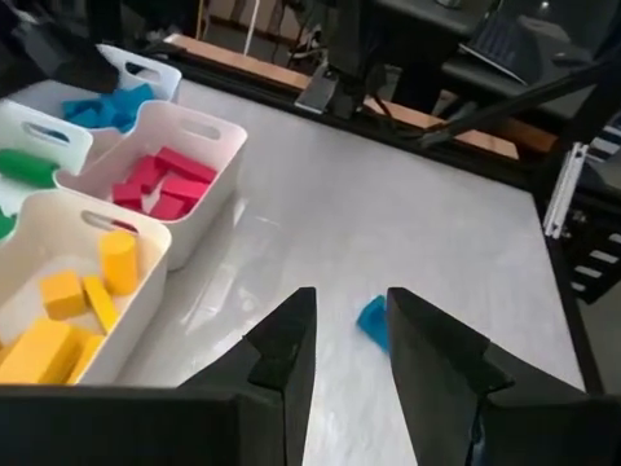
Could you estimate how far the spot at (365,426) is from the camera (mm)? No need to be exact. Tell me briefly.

About 371 millimetres.

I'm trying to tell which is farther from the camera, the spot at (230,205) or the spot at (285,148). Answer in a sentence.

That would be the spot at (285,148).

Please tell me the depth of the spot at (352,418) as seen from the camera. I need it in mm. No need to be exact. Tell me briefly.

Maybe 374 millimetres.

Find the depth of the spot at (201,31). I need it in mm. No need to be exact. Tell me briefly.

2205 millimetres.

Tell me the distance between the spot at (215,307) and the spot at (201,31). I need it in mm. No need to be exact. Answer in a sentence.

It comes to 2169 millimetres.

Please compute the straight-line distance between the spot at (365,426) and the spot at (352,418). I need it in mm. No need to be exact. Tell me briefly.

Somewhere around 13 millimetres.

